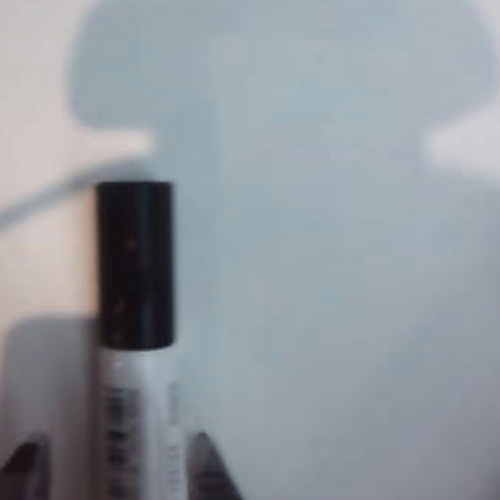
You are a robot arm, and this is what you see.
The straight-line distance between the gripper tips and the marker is 30 mm.
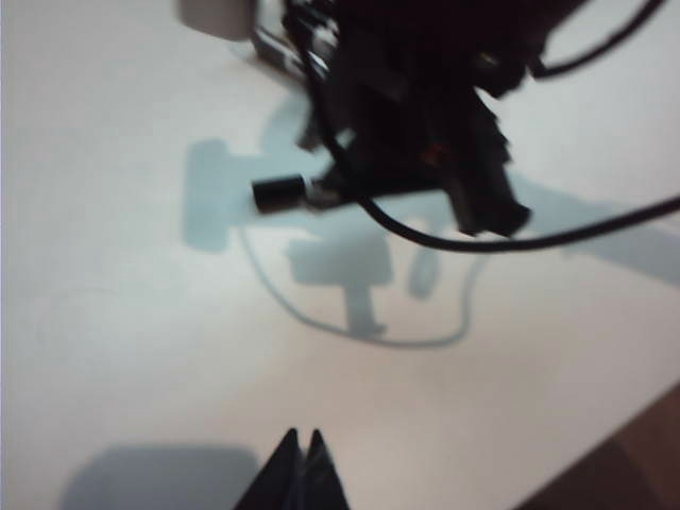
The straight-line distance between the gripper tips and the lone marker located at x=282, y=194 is 215 mm.
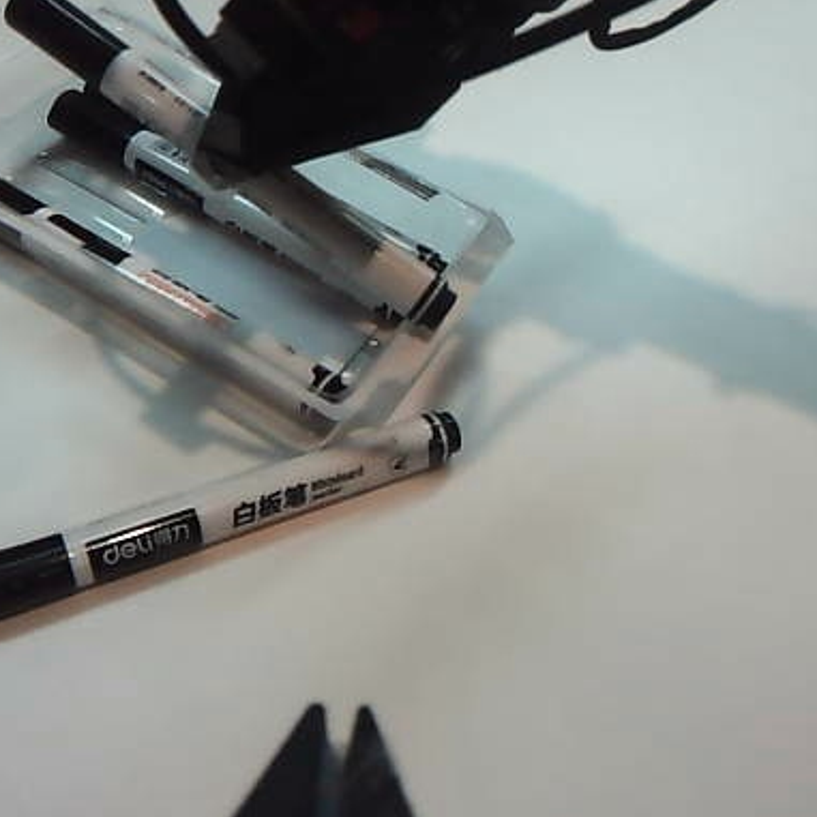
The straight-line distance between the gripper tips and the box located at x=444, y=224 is 247 mm.
